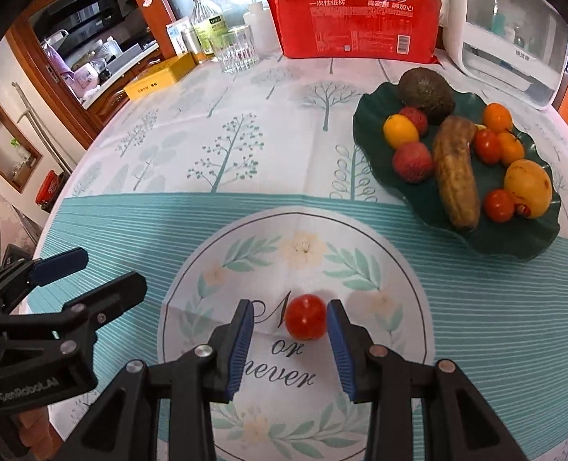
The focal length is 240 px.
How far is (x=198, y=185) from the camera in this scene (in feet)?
0.741

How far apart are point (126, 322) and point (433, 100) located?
1.176 feet

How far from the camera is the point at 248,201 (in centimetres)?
20.2

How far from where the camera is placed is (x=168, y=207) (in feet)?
0.727

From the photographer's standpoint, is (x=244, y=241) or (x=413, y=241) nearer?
(x=413, y=241)

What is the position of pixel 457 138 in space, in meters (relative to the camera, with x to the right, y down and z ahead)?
(0.140, -0.078, 0.144)

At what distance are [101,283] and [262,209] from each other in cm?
19.6

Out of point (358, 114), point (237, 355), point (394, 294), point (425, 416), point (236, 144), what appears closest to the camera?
point (425, 416)

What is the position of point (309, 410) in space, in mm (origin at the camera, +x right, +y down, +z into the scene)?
(16, 112, 116)

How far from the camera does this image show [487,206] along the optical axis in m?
0.137

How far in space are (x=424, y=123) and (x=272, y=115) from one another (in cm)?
17.1

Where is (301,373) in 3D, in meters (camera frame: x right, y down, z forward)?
(0.011, 0.090, 0.129)

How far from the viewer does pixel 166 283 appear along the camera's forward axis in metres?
0.180

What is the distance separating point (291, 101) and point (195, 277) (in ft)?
0.779

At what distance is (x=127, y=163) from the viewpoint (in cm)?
29.3

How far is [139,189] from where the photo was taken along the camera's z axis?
25.1cm

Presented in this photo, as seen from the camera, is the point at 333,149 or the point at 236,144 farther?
the point at 236,144

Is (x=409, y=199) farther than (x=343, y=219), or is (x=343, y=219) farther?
(x=343, y=219)

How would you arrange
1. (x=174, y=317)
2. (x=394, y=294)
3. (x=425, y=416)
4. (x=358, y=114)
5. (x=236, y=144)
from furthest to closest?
(x=236, y=144)
(x=358, y=114)
(x=174, y=317)
(x=394, y=294)
(x=425, y=416)

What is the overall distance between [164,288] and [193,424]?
0.514 feet

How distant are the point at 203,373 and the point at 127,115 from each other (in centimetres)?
58.1

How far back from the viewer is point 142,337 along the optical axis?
0.523ft

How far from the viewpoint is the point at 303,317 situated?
12.7 cm
